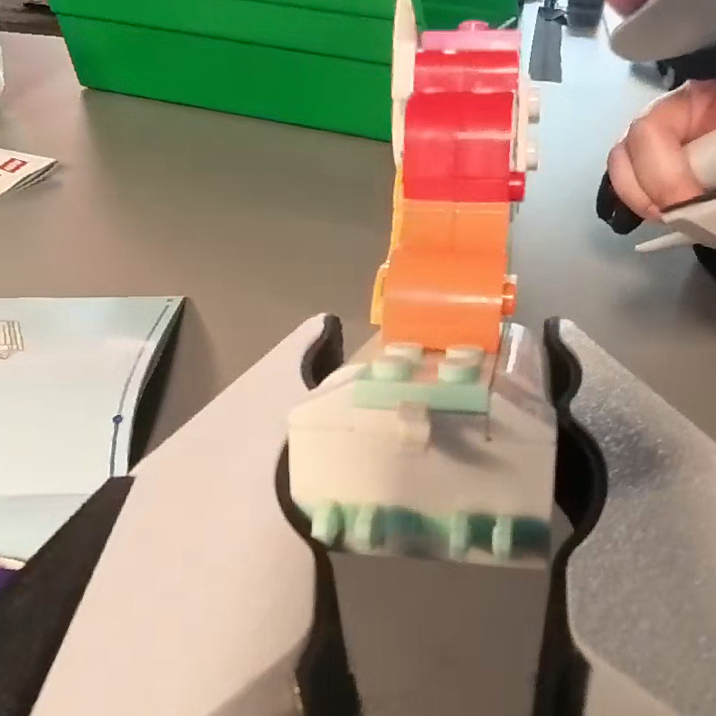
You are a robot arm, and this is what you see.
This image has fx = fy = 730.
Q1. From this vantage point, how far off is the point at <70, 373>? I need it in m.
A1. 0.266

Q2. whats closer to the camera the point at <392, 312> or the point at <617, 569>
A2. point at <617, 569>

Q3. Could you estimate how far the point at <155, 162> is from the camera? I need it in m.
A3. 0.467

